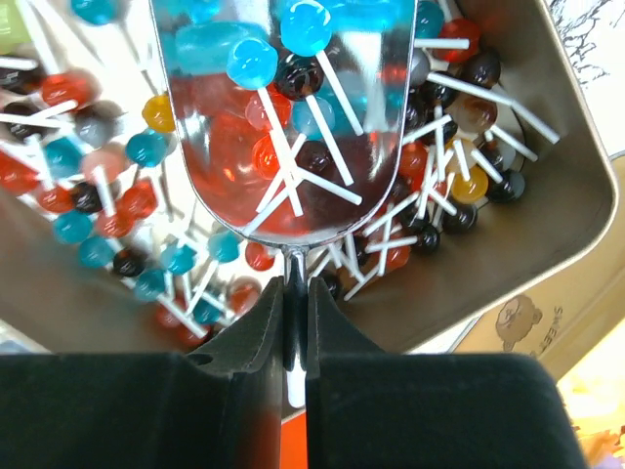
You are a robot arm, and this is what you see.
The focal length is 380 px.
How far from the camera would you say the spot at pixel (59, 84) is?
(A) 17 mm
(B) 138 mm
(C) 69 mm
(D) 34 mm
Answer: B
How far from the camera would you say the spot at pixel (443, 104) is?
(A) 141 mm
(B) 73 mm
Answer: A
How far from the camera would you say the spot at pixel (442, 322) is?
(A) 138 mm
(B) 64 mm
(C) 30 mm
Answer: A
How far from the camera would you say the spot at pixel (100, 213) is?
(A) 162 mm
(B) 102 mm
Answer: A
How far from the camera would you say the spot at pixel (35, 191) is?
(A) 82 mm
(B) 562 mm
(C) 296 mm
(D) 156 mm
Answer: D
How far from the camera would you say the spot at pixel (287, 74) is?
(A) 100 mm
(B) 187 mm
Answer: A
